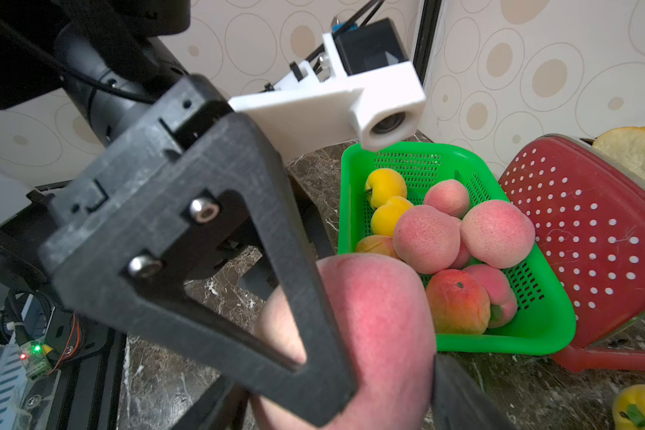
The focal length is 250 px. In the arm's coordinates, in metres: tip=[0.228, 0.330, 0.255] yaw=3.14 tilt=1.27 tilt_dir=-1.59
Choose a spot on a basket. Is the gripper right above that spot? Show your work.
Basket: pixel (551, 333)
Where the gripper would land: (343, 369)
Error right in the image ≈ 0.226 m
Error up in the image ≈ 0.086 m
Image right, in the arm's axes = (cos(yaw), sin(yaw)) = (cos(3.14), sin(3.14)) = (-1.000, 0.002)
Image up, in the arm's axes = (-sin(yaw), cos(yaw)) = (-0.002, -1.000)
Move = error right × image right + error up × image up = 0.226 × (-1.000, 0.002) + 0.086 × (-0.002, -1.000) = (-0.226, -0.086) m
Goal = tip + move = (0.228, 0.330) + (-0.226, -0.086) = (0.002, 0.244) m
Length of the move = √((-0.226)² + (-0.086)²) = 0.242 m
Lined up (within 0.02 m)? 0.242 ≥ 0.02, so no
